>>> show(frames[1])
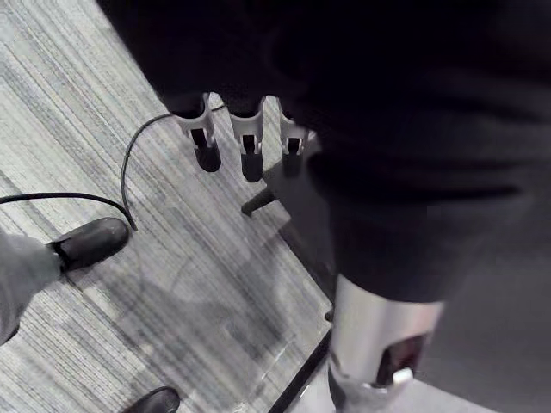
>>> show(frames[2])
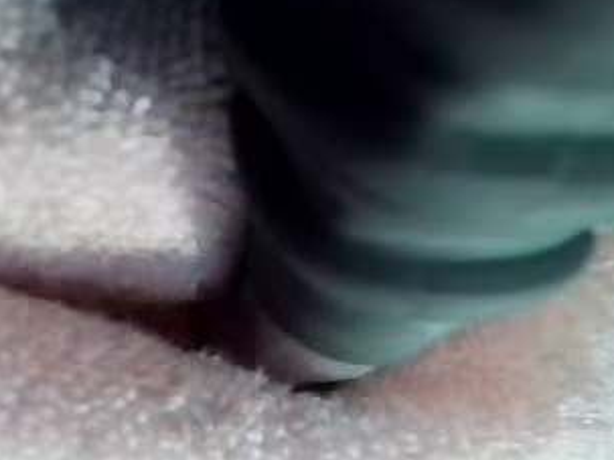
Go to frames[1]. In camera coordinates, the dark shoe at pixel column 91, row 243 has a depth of 0.474 m.
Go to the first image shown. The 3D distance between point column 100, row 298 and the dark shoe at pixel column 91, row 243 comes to 0.114 m.
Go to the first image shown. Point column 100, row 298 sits 0.504 m from the camera.
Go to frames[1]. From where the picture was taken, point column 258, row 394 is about 0.632 m away.
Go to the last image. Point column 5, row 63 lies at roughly 0.068 m from the camera.
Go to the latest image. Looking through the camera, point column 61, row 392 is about 0.074 m away.
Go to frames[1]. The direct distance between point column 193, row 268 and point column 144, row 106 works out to 0.375 m.
